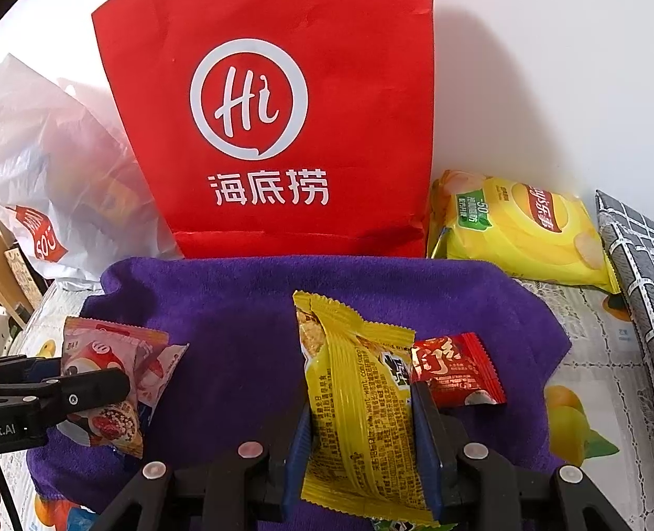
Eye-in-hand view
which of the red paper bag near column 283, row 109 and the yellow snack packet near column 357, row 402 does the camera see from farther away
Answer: The red paper bag.
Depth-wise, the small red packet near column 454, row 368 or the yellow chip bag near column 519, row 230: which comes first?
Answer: The small red packet.
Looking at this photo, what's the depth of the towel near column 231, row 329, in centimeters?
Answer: 23.8cm.
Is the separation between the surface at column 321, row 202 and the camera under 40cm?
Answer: Yep.
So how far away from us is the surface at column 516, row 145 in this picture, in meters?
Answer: 0.269m.
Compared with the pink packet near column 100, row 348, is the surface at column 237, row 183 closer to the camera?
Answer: Nope.
